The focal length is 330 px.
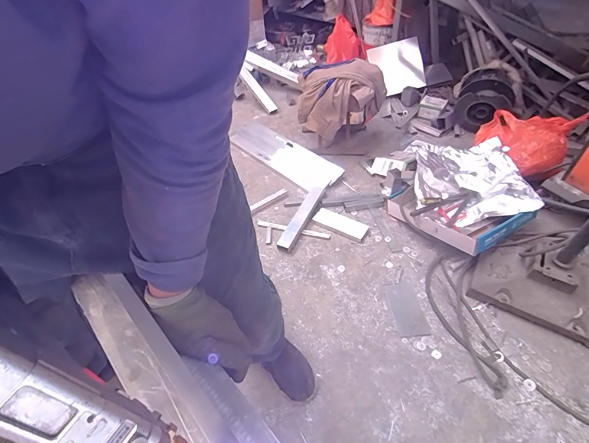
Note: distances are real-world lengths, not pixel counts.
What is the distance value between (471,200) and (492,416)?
0.71m

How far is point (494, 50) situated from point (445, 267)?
1225 millimetres

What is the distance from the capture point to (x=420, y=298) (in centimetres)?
107.7

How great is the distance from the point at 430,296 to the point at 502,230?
0.32 meters

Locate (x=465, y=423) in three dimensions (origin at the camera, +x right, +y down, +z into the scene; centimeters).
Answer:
(42.5, 50.3, 82.5)

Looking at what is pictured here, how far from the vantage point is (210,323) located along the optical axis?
1.373 ft

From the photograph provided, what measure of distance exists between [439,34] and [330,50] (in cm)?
65.4

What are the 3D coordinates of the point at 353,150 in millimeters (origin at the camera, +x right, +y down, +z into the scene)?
(288, -346, 1626)

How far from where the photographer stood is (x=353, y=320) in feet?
3.39

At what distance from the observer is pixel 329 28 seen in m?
2.47

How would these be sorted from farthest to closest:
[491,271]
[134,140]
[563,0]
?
[563,0] > [491,271] > [134,140]

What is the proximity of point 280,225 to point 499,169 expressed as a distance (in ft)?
2.94

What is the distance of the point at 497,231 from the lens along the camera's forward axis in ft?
3.59

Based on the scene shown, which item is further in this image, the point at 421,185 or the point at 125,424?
the point at 421,185

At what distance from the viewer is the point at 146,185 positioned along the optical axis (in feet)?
1.04

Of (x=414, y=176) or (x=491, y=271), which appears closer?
(x=491, y=271)

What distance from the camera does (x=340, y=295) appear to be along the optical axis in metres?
1.10

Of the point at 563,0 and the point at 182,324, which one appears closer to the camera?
the point at 182,324

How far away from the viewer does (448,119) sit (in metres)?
1.73

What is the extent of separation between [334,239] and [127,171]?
3.283 ft

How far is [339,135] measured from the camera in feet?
5.44

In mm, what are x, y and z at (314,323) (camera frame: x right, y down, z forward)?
(62, 316, 1034)

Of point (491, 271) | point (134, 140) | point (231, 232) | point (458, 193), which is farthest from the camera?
point (458, 193)
